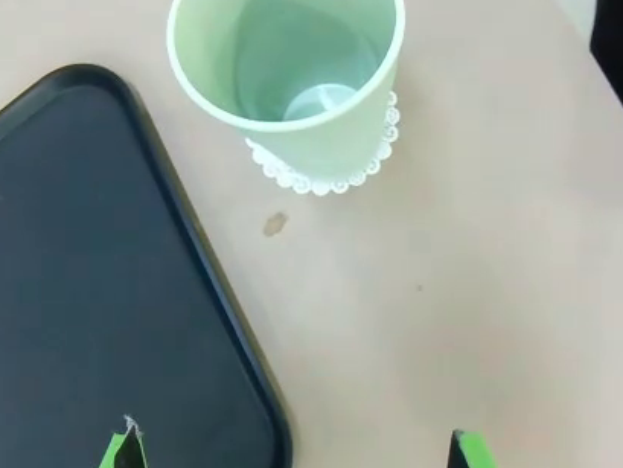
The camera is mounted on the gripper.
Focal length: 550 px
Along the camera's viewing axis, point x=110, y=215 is 35.2 cm out.
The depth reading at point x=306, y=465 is 32.6 cm.
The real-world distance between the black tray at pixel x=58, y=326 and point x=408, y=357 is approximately 23.7 cm.
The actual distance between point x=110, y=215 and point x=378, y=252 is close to 17.7 cm.
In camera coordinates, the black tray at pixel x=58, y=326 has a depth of 35.3 cm.
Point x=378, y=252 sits 33.1 cm from the camera.
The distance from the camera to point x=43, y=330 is 35.5 cm.
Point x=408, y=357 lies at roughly 32.3 cm from the camera.
